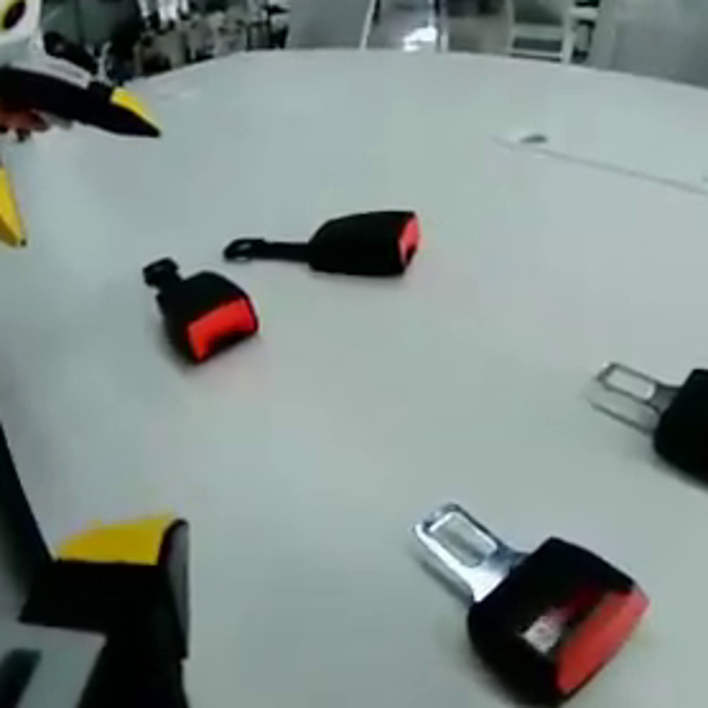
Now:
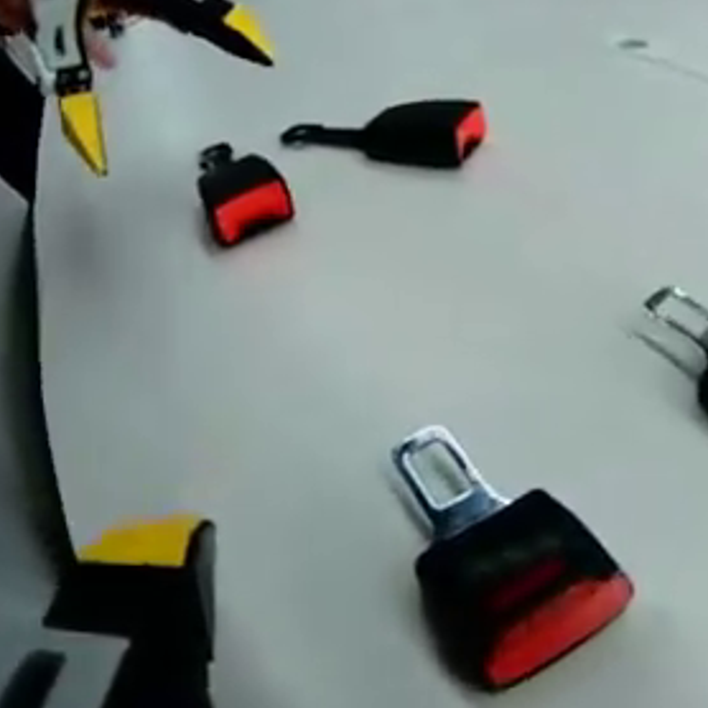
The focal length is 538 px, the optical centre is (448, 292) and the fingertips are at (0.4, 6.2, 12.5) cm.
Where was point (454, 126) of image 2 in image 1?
[396, 236]
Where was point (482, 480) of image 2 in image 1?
[502, 539]
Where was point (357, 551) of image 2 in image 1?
[397, 612]
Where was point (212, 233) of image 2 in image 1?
[180, 349]
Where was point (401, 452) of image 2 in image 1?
[422, 527]
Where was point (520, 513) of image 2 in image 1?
[545, 557]
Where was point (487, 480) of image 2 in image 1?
[505, 538]
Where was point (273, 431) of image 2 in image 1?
[291, 525]
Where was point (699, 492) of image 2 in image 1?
[673, 522]
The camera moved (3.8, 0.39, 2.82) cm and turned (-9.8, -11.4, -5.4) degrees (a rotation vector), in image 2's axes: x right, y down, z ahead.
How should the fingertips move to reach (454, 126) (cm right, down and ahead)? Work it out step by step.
Same point in image 1: (396, 236)
Lens distortion: small
Without the rotation = (396, 236) rotated by (9.8, 11.4, 5.4) degrees = (514, 140)
Disparity in x = 514 - 454 = 60 px
Pixels from centre = 514 - 448 = 66 px
Depth = (focal length × move right - pixels from centre × move ahead) / disparity = (538 × 3.8 - 66 × 2.82) / 60 = (2044.4 - 186.12) / 60 = 1858.28 / 60 = 31.0 cm
Right of the camera ≈ 0.4 cm
Down from the camera ≈ -9.9 cm
From the fingertips = (right, down, depth) - fingertips = (0.4, -9.9, 31.0) - (0.4, 6.2, 12.5) = (0.0, -16.1, 18.5) cm
Between the fingers? no
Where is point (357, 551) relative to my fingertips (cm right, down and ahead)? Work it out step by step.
Same point in image 1: (397, 612)
Lens distortion: large, but it mostly cancels out here
Without the rotation = (397, 612) rotated by (9.8, 11.4, 5.4) degrees = (481, 496)
Disparity in x = 481 - 357 = 124 px
Pixels from centre = 481 - 448 = 33 px
Depth = (focal length × move right - pixels from centre × move ahead) / disparity = (538 × 3.8 - 33 × 2.82) / 124 = (2044.4 - 93.06) / 124 = 1951.34 / 124 = 15.7 cm
Right of the camera ≈ -2.9 cm
Down from the camera ≈ 8.3 cm
From the fingertips = (right, down, depth) - fingertips = (-2.9, 8.3, 15.7) - (0.4, 6.2, 12.5) = (-3.3, 2.1, 3.2) cm
Between the fingers? no
